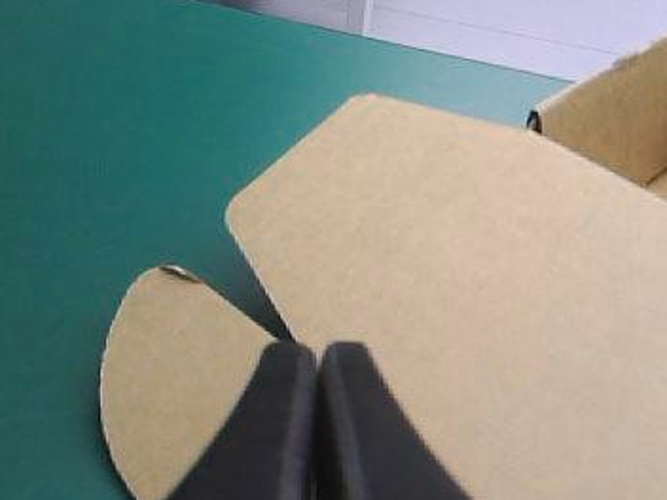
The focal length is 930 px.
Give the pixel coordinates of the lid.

(516,321)

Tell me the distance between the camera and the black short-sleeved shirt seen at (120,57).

There isn't a black short-sleeved shirt in this view.

